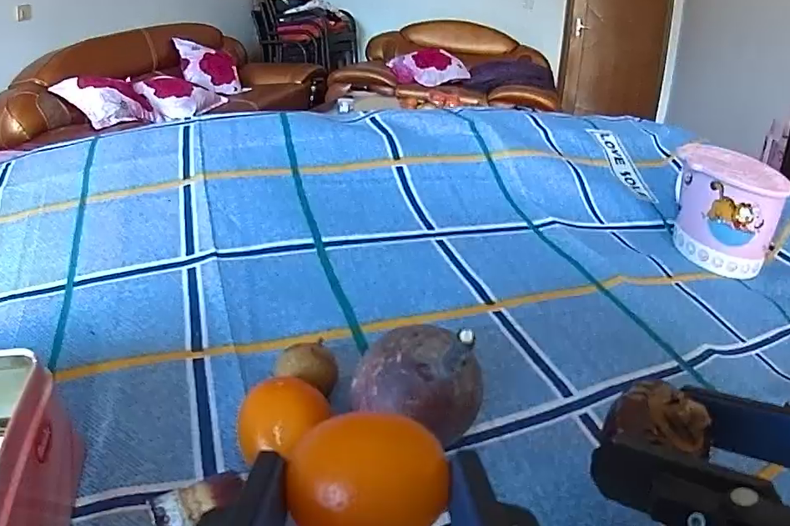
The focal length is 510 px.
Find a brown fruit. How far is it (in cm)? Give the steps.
Pixel: (309, 362)
Edges: (282, 352), (338, 375)
Size in the image = √((338 − 282)² + (375 − 352)²) = 61 px
Physical size ≈ 2.4 cm
Depth = focal length × physical size ÷ size in the image = 510 × 2.4 ÷ 61 = 20.1 cm
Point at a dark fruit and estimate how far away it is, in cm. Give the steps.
Pixel: (425, 373)
Edges: (367, 351), (482, 398)
Size in the image = √((482 − 367)² + (398 − 351)²) = 124 px
Physical size ≈ 4.4 cm
Depth = focal length × physical size ÷ size in the image = 510 × 4.4 ÷ 124 = 18.1 cm
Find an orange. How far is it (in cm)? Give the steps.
Pixel: (369, 478)
Edges: (286, 483), (449, 483)
Size in the image = 449 − 286 = 163 px
Physical size ≈ 3.7 cm
Depth = focal length × physical size ÷ size in the image = 510 × 3.7 ÷ 163 = 11.6 cm
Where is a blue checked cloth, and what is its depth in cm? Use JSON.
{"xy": [156, 260], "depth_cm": 28.5}
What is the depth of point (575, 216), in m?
0.37
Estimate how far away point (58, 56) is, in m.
1.93
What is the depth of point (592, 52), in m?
3.36
